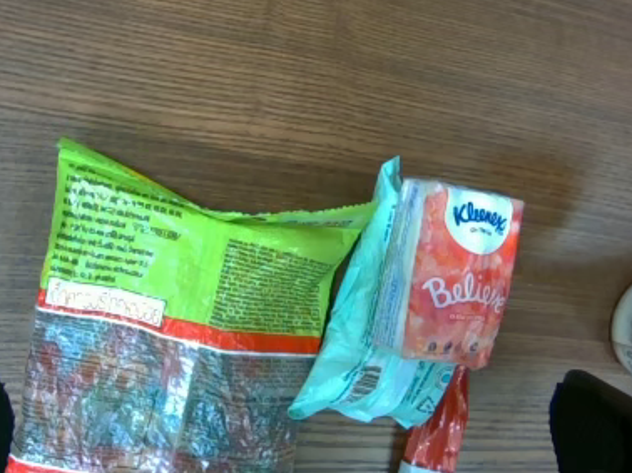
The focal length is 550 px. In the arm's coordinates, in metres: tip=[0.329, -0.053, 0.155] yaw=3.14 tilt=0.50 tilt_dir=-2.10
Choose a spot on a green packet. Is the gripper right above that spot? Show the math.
Green packet: at (184, 291)
Where the gripper would land: (194, 278)
Error right in the picture ~ -0.004 m
Error up in the picture ~ -0.006 m
Picture right, in the arm's axes = (cos(yaw), sin(yaw)) = (cos(3.14), sin(3.14)) = (-1.000, 0.002)
Picture up, in the arm's axes = (-sin(yaw), cos(yaw)) = (-0.002, -1.000)
Move = error right * picture right + error up * picture up = -0.004 * (-1.000, 0.002) + (-0.006) * (-0.002, -1.000) = (0.004, 0.006) m
Goal = tip + move = (0.329, -0.053) + (0.004, 0.006) = (0.333, -0.047) m
Length of the move = sqrt(0.004**2 + 0.006**2) = 0.007 m
Lined up (within 0.02 m)? 0.007 < 0.02, so yes
